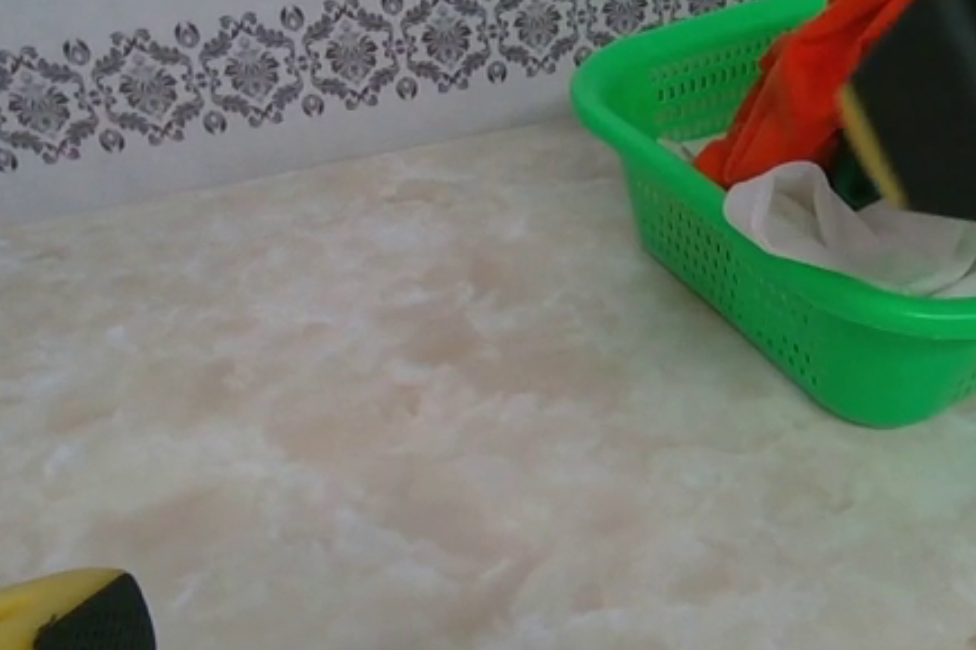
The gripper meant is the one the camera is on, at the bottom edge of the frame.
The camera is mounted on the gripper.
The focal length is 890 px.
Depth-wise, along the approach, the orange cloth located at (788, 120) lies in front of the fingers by 282 millimeters.
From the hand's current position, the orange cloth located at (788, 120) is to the right.
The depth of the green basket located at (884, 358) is 340 millimeters.
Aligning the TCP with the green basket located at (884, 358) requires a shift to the right.
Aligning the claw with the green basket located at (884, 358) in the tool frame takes 116 millimeters to the right and 98 millimeters down.
